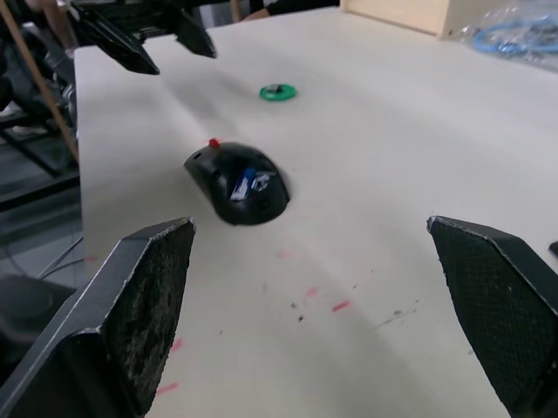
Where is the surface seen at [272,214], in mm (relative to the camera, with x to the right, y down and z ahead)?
(-4, 6, 253)

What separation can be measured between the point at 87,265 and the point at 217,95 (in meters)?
0.29

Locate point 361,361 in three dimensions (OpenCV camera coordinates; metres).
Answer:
(0.041, 0.077, 0.167)

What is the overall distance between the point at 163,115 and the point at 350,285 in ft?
1.04

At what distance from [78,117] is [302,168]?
0.31 meters

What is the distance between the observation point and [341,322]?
185 millimetres

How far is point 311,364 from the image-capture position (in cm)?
16.8

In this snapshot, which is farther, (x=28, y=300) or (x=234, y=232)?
(x=28, y=300)

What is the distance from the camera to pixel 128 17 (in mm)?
307

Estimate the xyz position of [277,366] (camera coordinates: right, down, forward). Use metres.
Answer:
(0.000, 0.080, 0.168)

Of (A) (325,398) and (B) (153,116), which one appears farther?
(B) (153,116)

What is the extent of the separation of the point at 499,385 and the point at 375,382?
3.86 inches

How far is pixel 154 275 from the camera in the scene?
0.239 ft

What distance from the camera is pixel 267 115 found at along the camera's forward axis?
39.1 centimetres

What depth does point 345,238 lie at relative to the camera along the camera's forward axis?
0.23m

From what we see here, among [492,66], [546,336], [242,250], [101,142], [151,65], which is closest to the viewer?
[546,336]

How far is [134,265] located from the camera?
0.215 feet

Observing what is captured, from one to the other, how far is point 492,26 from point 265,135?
448 millimetres

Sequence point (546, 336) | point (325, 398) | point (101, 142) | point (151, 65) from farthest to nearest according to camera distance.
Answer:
1. point (101, 142)
2. point (151, 65)
3. point (325, 398)
4. point (546, 336)

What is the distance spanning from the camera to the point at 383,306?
7.50 inches

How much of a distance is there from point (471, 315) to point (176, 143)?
327mm

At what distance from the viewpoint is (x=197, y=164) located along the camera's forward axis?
0.28 m

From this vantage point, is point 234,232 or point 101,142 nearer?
point 234,232
